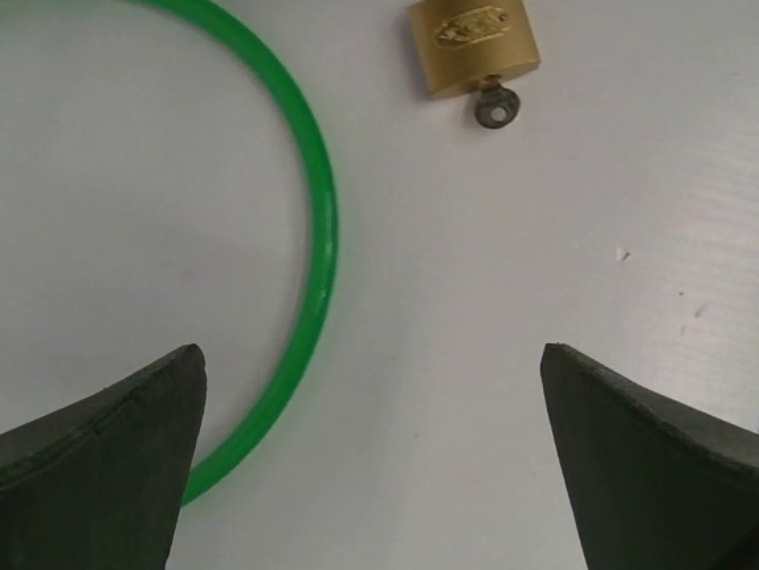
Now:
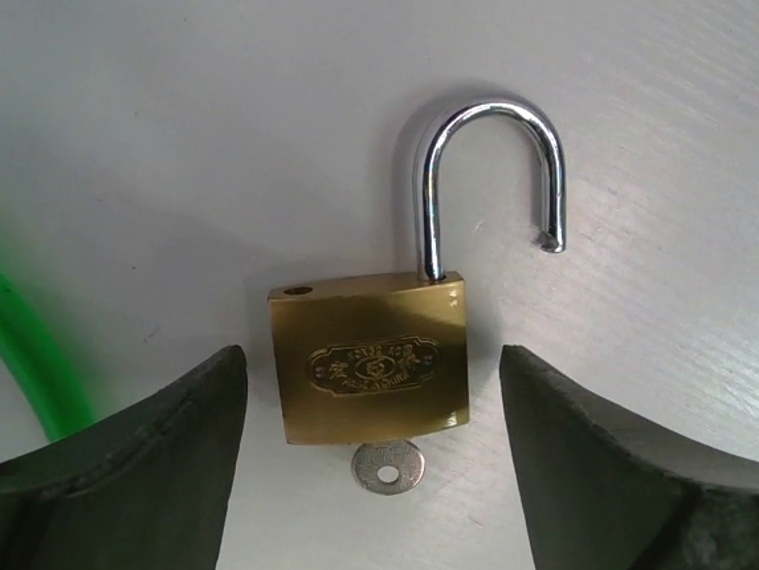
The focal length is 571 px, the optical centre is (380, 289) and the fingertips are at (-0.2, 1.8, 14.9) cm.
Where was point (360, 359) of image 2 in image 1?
[464, 24]
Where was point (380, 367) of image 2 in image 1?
[476, 26]
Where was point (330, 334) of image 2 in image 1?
[444, 13]
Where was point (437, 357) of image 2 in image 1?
[509, 16]
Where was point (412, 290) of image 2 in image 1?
out of view
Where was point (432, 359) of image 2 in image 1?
[506, 18]
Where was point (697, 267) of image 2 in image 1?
out of view
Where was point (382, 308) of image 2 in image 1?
out of view
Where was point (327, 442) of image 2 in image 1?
[455, 86]
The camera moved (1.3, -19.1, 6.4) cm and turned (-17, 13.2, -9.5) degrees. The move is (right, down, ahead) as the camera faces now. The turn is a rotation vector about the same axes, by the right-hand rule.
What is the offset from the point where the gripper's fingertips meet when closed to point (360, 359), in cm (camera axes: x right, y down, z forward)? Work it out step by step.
Match in image 1: (464, 24)
Lens distortion: small
With the camera's turn undone = (464, 24) rotated by (17, -13.2, 9.5) degrees = (402, -204)
Shift in y = -204 - 359 = -563 px
Pixels from centre = -204 - 289 = -493 px
Depth = (focal length * move down - pixels from centre * move ahead) / shift = (571 * (-19.1) - (-493) * 6.4) / (-563) = (-10906.1 - (-3155.2)) / (-563) = -7750.9 / (-563) = 13.8 cm
Right of the camera = (x - centre x) * depth / focal length = (360 - 380) * 13.8 / 571 = -0.5 cm
Down from the camera = (y - centre y) * depth / focal length = (359 - 289) * 13.8 / 571 = 1.7 cm
From the fingertips = (right, down, depth) - fingertips = (-0.5, 1.7, 13.8) - (-0.2, 1.8, 14.9) = (-0.3, -0.1, -1.1) cm
Would closing now pinch that exact spot? maybe
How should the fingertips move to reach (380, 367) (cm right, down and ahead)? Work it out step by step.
Match in image 1: (476, 26)
Lens distortion: small
With the camera's turn undone = (476, 26) rotated by (17, -13.2, 9.5) degrees = (415, -196)
Shift in y = -196 - 367 = -563 px
Pixels from centre = -196 - 289 = -485 px
Depth = (focal length * move down - pixels from centre * move ahead) / shift = (571 * (-19.1) - (-485) * 6.4) / (-563) = (-10906.1 - (-3104)) / (-563) = -7802.1 / (-563) = 13.9 cm
Right of the camera = (x - centre x) * depth / focal length = (380 - 380) * 13.9 / 571 = 0.0 cm
Down from the camera = (y - centre y) * depth / focal length = (367 - 289) * 13.9 / 571 = 1.9 cm
From the fingertips = (right, down, depth) - fingertips = (0.0, 1.9, 13.9) - (-0.2, 1.8, 14.9) = (0.2, 0.1, -1.0) cm
Would closing now pinch that exact spot? yes
